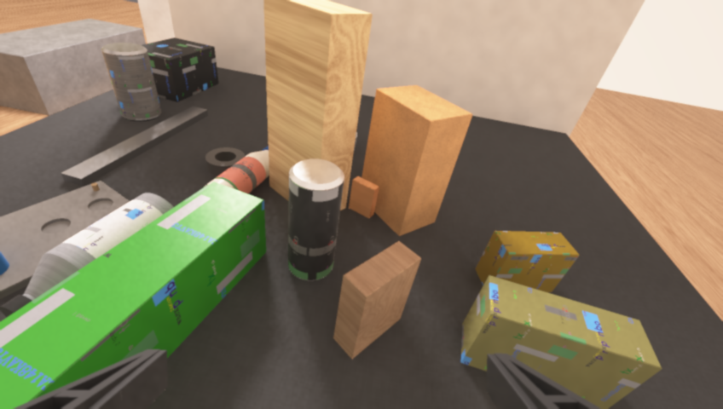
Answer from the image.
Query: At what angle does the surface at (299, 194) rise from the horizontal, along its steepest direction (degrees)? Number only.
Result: 90
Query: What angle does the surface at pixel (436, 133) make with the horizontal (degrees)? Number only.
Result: 90
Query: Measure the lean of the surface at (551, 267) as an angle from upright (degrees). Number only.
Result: 0
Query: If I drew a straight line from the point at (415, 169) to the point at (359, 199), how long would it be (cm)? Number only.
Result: 10.9
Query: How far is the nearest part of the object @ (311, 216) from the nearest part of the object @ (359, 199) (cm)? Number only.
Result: 9.6
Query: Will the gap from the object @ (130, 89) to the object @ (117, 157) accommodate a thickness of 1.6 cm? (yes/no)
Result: Yes
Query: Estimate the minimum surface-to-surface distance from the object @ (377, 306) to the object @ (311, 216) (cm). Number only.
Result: 6.3
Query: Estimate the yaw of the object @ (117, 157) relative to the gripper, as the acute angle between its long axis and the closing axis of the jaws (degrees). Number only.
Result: 76
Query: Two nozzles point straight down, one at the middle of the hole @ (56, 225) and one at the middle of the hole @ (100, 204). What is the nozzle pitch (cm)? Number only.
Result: 5.0
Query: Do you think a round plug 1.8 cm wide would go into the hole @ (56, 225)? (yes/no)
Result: Yes
